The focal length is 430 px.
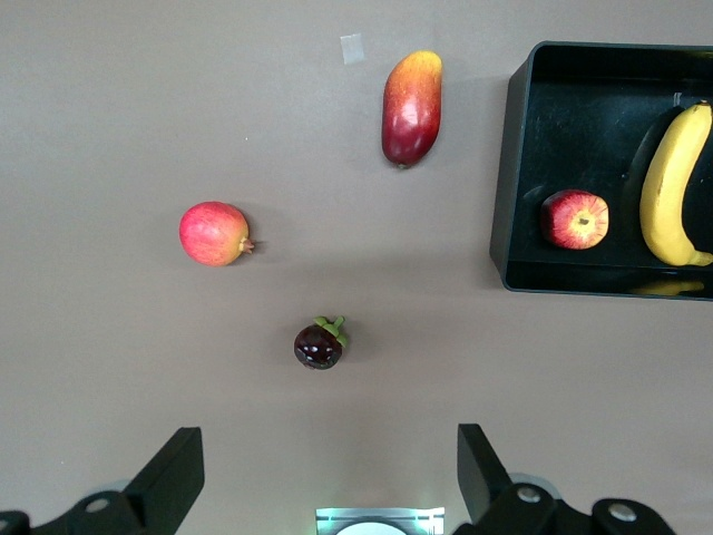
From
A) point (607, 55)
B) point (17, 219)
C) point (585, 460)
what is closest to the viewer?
point (607, 55)

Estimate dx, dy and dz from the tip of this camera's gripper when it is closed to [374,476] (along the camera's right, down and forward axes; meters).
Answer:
(0.033, 0.242, 0.477)

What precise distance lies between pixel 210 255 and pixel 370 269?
19.6 cm

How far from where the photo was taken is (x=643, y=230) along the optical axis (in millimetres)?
516

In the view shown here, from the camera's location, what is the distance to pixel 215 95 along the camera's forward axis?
50.9 centimetres

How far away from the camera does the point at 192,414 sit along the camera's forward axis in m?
0.628

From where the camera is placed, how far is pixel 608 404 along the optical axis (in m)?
0.592

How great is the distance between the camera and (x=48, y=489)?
2.224ft

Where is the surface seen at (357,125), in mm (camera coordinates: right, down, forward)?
(-3, -174, 511)

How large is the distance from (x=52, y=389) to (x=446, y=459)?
0.586 metres

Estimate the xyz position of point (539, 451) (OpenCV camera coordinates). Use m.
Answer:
(0.258, 0.258, 0.616)

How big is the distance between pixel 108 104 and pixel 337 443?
0.539 metres

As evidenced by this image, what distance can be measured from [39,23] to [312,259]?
41.6 cm

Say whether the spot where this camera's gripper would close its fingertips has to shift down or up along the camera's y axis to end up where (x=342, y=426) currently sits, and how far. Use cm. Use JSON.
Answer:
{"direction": "down", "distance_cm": 16.0}

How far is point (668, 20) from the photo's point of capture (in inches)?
18.61

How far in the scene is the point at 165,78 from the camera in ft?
1.665

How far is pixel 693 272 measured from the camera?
53.3 cm

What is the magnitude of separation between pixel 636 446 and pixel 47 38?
3.036 feet

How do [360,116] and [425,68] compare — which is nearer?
[425,68]

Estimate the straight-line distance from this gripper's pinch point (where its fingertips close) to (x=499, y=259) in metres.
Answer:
0.373

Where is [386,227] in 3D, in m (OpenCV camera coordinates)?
(0.033, -0.056, 0.541)

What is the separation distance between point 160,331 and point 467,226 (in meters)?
0.436

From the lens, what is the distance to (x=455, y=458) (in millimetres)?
626

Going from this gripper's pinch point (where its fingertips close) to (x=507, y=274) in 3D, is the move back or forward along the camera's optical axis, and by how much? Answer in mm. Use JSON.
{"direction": "forward", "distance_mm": 328}

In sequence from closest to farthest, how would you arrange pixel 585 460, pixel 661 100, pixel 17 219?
pixel 661 100
pixel 17 219
pixel 585 460

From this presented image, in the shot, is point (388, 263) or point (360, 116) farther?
point (388, 263)

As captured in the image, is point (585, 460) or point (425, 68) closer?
point (425, 68)
